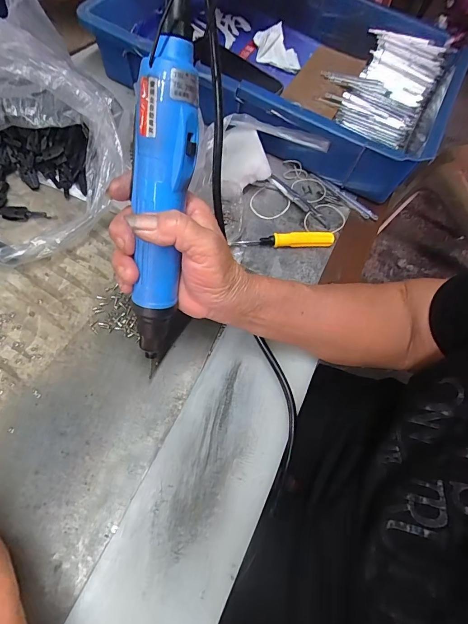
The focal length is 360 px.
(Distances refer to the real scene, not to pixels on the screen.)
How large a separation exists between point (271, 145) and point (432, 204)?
97.8 cm

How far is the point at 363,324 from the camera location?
0.306 m

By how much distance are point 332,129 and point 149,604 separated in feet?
1.434

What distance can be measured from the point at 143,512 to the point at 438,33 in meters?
0.633

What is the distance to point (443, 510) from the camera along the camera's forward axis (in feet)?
0.718

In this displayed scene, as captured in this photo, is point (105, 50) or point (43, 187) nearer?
point (43, 187)

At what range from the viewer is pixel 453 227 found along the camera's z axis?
3.921 feet

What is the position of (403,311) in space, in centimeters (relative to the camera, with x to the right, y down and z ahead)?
(14.8, -0.1, 31.3)

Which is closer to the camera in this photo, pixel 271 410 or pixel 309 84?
pixel 271 410

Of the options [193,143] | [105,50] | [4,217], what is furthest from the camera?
[105,50]

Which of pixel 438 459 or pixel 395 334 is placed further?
pixel 395 334

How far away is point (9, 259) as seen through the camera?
320 mm

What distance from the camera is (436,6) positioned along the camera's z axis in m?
1.276

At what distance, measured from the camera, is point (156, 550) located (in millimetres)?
260

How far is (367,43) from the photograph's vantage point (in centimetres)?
49.4

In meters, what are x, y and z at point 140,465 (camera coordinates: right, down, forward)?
(-0.075, 0.124, 0.289)

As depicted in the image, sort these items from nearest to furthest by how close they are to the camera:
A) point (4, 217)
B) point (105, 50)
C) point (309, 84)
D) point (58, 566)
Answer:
point (58, 566), point (4, 217), point (105, 50), point (309, 84)

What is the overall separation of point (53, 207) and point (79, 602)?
34.7cm

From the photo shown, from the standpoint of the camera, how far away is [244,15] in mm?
519

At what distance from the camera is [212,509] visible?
27.7 cm

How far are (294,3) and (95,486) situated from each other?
1.991ft

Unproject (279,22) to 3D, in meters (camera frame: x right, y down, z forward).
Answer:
(0.062, -0.395, 0.488)

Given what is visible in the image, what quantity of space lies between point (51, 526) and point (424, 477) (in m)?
0.266
